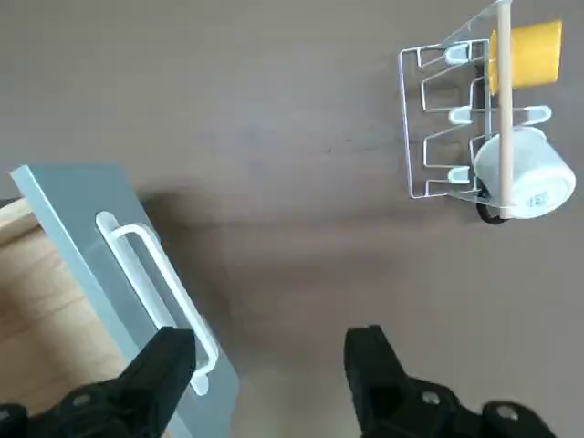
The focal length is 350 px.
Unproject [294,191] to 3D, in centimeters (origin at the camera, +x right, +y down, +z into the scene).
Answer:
(-0.1, -5.2, 57.7)

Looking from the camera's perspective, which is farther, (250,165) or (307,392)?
(307,392)

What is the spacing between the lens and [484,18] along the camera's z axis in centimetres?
52.1

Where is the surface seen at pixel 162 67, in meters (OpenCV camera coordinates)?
(-0.204, -0.241, 0.543)

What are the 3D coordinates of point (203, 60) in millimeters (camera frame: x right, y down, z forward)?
(-140, -250, 541)

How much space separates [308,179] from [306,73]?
0.535ft

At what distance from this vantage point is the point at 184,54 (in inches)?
21.22

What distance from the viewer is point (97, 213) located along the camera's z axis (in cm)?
32.9

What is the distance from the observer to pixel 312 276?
1.979 feet

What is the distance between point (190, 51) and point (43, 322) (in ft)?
1.412

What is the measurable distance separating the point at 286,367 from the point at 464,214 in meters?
0.406

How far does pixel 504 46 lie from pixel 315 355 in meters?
0.532

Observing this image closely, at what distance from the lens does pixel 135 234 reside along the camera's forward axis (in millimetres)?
360

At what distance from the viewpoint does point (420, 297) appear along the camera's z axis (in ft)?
1.994

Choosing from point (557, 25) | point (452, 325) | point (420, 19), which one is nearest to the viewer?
point (557, 25)

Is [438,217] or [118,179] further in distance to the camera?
[438,217]

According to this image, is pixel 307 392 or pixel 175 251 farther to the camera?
pixel 307 392

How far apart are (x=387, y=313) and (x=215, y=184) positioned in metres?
0.366

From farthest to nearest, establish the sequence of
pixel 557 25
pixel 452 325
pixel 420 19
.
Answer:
pixel 452 325 → pixel 420 19 → pixel 557 25

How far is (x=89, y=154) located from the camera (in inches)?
22.38

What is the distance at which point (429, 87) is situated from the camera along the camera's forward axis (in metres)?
0.544

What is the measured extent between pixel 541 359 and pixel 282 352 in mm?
464

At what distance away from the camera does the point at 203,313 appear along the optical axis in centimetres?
61.7
